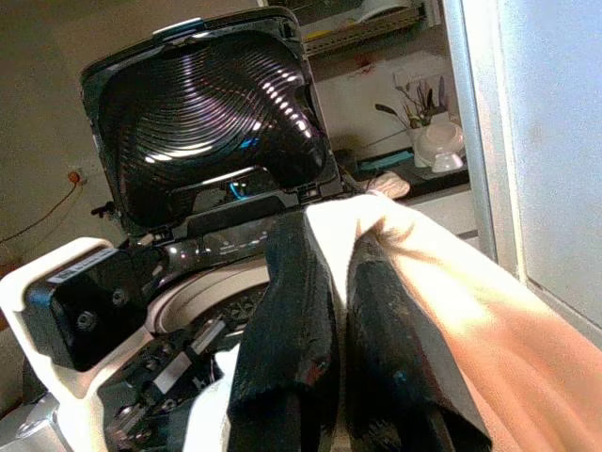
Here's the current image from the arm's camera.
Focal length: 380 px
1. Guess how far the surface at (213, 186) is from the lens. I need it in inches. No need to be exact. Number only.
29
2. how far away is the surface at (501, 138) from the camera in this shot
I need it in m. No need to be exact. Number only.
0.33
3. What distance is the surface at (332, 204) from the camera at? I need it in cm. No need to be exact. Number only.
9
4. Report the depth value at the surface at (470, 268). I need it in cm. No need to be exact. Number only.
10
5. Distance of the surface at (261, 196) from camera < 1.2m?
yes
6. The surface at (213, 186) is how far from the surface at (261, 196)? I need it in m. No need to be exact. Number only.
0.09
